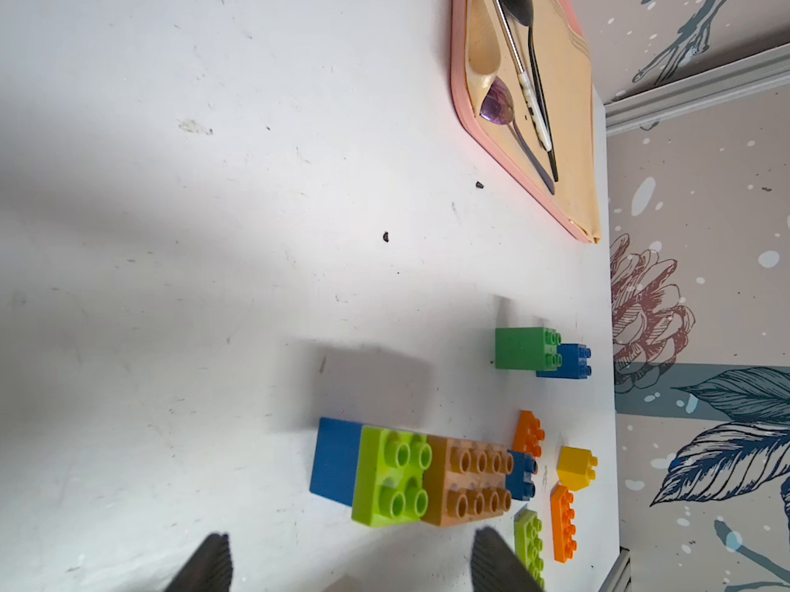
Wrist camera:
Please estimate how far the small blue brick at 339,436 lies ahead of the gripper tips along its pointing axis. Answer in a sentence.
=> That'd be 0.079 m.
How much do the fingers need to go left or right to get in line with the small blue brick at 339,436? Answer in a sentence.
=> It's 0.004 m to the left.
